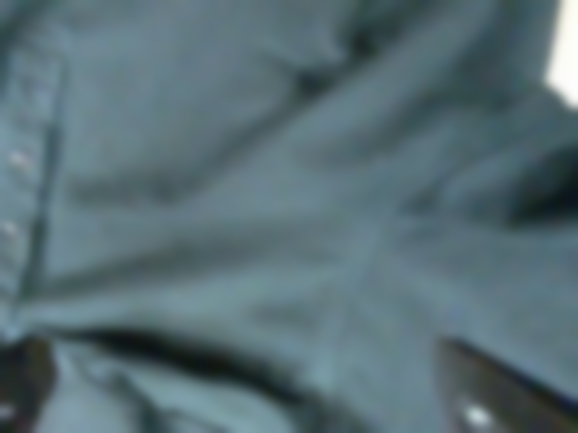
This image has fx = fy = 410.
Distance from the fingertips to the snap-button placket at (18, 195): 16.3 centimeters.
